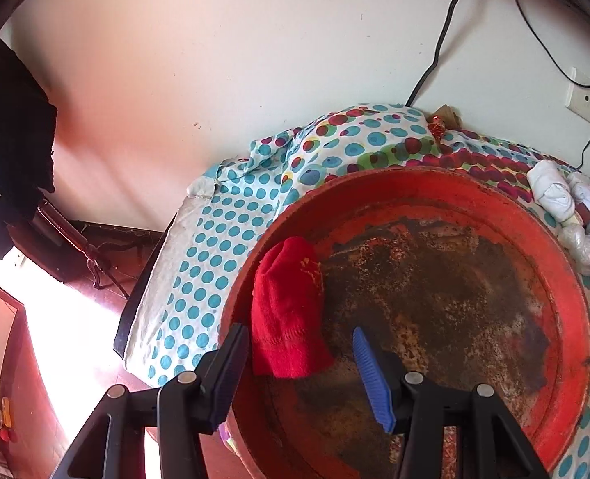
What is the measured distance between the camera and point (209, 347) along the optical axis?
336 millimetres

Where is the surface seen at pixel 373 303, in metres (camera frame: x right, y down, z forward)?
(0.063, 0.050, 0.188)

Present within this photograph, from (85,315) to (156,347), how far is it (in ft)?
3.789

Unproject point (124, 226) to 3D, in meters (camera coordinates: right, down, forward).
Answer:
(-0.939, -0.091, 1.161)

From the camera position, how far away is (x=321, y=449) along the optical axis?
0.128 metres

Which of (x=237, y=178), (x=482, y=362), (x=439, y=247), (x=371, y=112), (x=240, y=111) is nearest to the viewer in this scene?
(x=482, y=362)

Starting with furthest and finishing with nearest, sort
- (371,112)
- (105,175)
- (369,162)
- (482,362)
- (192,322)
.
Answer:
(105,175) → (192,322) → (371,112) → (369,162) → (482,362)

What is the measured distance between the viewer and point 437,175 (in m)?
0.217

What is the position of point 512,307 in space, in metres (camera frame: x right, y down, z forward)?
(0.192, 0.055, 0.154)

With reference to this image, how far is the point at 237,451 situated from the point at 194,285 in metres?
0.335

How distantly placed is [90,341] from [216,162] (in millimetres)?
1139

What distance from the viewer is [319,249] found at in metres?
0.228

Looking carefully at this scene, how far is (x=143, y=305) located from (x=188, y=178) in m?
0.400

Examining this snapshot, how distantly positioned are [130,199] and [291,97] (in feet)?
2.765

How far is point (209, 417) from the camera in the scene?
5.8 cm

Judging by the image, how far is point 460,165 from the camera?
0.869 feet

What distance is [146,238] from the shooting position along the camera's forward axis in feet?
3.635

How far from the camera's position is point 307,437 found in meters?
0.135

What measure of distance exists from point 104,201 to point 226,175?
0.930 meters

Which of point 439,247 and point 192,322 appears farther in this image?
point 192,322

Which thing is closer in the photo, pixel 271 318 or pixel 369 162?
pixel 271 318

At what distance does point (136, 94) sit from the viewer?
44.8 cm

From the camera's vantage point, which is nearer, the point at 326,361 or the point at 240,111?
the point at 326,361
